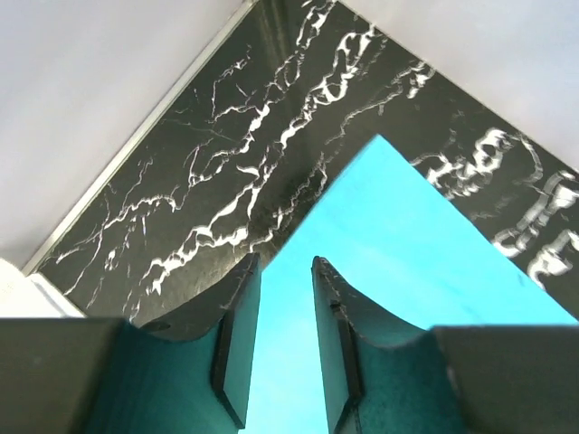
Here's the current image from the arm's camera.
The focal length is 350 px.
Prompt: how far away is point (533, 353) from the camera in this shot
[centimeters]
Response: 3.2

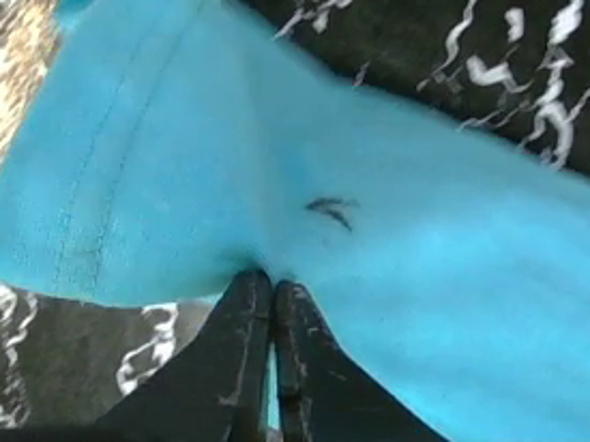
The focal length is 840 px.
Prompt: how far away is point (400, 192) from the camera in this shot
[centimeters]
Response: 31.0

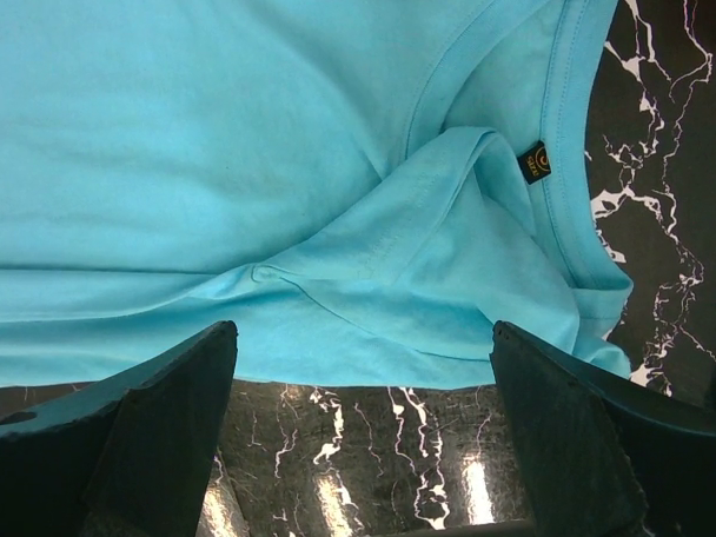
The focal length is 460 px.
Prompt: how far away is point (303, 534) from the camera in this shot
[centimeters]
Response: 33.2

